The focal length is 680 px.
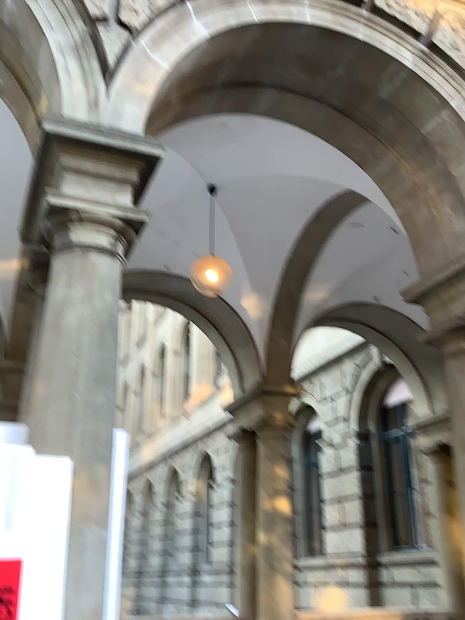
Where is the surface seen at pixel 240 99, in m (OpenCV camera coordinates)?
(0.06, -1.50, 4.80)

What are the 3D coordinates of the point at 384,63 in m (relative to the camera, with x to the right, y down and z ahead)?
(1.07, -1.73, 4.71)

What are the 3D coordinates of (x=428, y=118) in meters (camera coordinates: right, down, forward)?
(1.40, -1.37, 4.79)

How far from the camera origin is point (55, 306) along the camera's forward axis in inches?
131

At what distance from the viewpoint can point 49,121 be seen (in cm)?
359

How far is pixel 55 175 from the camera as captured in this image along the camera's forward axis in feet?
11.4

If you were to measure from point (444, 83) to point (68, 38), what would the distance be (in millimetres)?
2614

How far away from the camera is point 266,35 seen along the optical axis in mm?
4478

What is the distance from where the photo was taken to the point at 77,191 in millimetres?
3397

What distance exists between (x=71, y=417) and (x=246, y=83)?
2739mm

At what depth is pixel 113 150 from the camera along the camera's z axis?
3.47m

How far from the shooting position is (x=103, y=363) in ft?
10.5

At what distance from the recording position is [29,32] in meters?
3.85

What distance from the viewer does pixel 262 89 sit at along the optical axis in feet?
15.6

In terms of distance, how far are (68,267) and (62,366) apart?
482 mm
